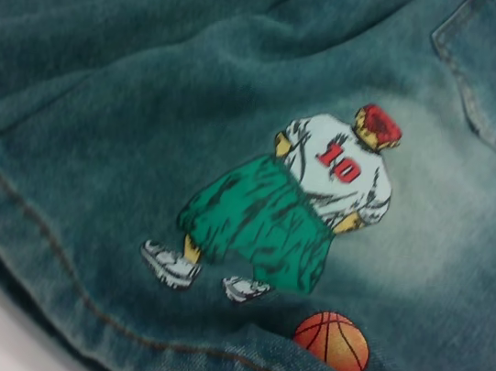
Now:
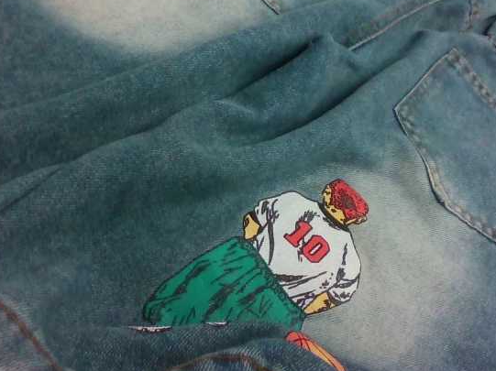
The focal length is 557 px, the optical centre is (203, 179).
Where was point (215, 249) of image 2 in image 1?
[248, 164]
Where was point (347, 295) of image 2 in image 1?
[376, 216]
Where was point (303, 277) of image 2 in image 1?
[334, 196]
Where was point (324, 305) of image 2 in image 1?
[353, 225]
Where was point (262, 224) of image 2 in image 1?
[294, 144]
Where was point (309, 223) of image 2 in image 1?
[341, 145]
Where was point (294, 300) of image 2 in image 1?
[324, 219]
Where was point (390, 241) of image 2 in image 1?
[422, 167]
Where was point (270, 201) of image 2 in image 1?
[302, 121]
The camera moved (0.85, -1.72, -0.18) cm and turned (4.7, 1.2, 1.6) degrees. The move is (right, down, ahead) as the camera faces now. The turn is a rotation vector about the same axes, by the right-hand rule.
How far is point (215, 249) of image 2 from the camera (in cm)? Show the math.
In image 1: (248, 164)
Lens distortion: small
Without the rotation = (248, 164) rotated by (-4.7, -1.2, -1.6) degrees = (237, 209)
Shift in y = 209 - 249 = -40 px
Pixels from centre = 209 - 179 = 30 px
Depth = (focal length * move down - pixels from centre * move ahead) / shift = (557 * (-1.72) - 30 * (-0.18)) / (-40) = (-958.04 - (-5.4)) / (-40) = -952.64 / (-40) = 23.8 cm
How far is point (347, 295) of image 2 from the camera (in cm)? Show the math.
In image 1: (376, 216)
Lens distortion: small
Without the rotation = (376, 216) rotated by (-4.7, -1.2, -1.6) degrees = (366, 257)
Shift in y = 257 - 295 = -38 px
Pixels from centre = 257 - 179 = 78 px
Depth = (focal length * move down - pixels from centre * move ahead) / shift = (557 * (-1.72) - 78 * (-0.18)) / (-38) = (-958.04 - (-14.04)) / (-38) = -944 / (-38) = 24.8 cm
